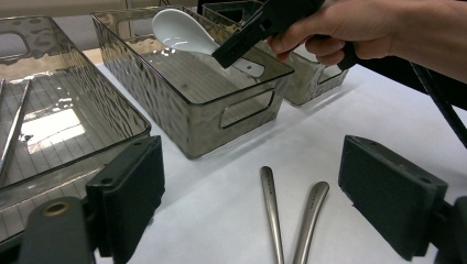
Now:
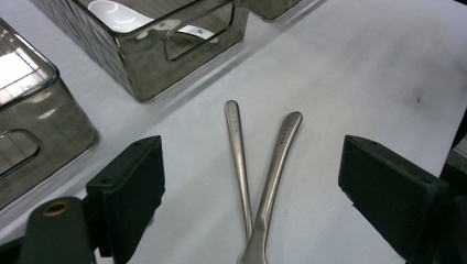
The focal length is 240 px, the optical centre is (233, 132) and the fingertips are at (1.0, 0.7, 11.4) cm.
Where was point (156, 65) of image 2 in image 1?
[211, 130]
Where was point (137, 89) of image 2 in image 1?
[190, 147]
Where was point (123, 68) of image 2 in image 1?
[186, 129]
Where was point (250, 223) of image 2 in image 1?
out of view
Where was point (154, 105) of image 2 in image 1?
[201, 162]
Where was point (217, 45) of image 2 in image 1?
[256, 121]
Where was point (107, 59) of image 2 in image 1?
[171, 122]
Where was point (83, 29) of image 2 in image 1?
[158, 98]
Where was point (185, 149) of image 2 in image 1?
[225, 203]
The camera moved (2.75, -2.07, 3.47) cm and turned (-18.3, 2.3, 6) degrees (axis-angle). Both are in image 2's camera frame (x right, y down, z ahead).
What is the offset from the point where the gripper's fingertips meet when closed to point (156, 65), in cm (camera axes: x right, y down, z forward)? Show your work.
Same point in image 1: (211, 130)
Lens distortion: small
Corrected for the turn = (211, 130) rotated by (18.3, -2.3, -6) degrees = (195, 53)
Disparity in x = 195 - 156 = 39 px
Pixels from centre = 195 - 233 = -38 px
Depth = (focal length * move right - pixels from centre * move ahead) / disparity = (240 * 2.75 - (-38) * 3.47) / 39 = (660 - (-131.86)) / 39 = 791.86 / 39 = 20.3 cm
Right of the camera = (x - centre x) * depth / focal length = (156 - 233) * 20.3 / 240 = -6.5 cm
Down from the camera = (y - centre y) * depth / focal length = (65 - 132) * 20.3 / 240 = -5.7 cm
Offset = (right, down, depth) - fingertips = (-6.5, -5.7, 20.3) - (1.0, 0.7, 11.4) = (-7.5, -6.4, 8.9) cm
Would the fingertips close on that exact spot? no
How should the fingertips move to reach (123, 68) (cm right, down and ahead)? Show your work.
Same point in image 1: (186, 129)
Lens distortion: small
Corrected for the turn = (186, 129) rotated by (18.3, -2.3, -6) degrees = (169, 55)
Disparity in x = 169 - 123 = 46 px
Pixels from centre = 169 - 233 = -64 px
Depth = (focal length * move right - pixels from centre * move ahead) / disparity = (240 * 2.75 - (-64) * 3.47) / 46 = (660 - (-222.08)) / 46 = 882.08 / 46 = 19.2 cm
Right of the camera = (x - centre x) * depth / focal length = (123 - 233) * 19.2 / 240 = -8.8 cm
Down from the camera = (y - centre y) * depth / focal length = (68 - 132) * 19.2 / 240 = -5.1 cm
Offset = (right, down, depth) - fingertips = (-8.8, -5.1, 19.2) - (1.0, 0.7, 11.4) = (-9.8, -5.8, 7.8) cm
Would the fingertips close on that exact spot? no
